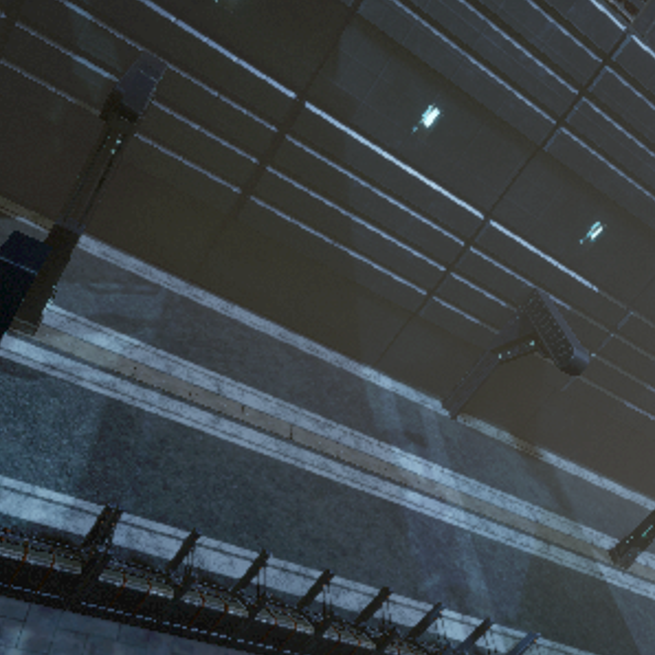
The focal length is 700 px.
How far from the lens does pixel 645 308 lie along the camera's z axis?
70.5ft

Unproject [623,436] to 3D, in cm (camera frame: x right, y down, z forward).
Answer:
(1089, 400, 2429)

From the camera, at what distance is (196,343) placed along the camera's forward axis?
18.0m

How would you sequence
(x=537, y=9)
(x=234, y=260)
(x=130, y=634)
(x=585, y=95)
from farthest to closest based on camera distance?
(x=234, y=260) > (x=585, y=95) > (x=537, y=9) > (x=130, y=634)

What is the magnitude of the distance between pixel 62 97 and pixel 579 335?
15.6 m

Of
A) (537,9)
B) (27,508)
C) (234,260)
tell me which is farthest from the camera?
(234,260)

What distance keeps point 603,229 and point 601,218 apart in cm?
33

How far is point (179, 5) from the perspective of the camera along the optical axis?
16664 millimetres

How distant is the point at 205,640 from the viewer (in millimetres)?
11422

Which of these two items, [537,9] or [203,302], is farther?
[203,302]

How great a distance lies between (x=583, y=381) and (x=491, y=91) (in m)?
10.3

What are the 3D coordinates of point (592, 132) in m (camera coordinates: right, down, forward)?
(7.25, -5.29, 18.21)

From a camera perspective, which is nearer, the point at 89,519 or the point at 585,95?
the point at 89,519

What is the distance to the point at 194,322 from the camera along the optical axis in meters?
18.7

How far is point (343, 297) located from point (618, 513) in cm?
1248

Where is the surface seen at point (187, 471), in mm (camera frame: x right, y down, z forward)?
(-2566, 2802, 14293)

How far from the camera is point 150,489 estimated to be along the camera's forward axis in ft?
44.1

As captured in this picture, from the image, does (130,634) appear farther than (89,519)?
No

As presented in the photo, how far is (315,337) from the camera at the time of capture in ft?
70.2

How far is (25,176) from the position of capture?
18.6 metres

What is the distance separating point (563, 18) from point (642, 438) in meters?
15.2

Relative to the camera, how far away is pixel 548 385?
894 inches

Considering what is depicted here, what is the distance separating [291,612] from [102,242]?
1114 centimetres
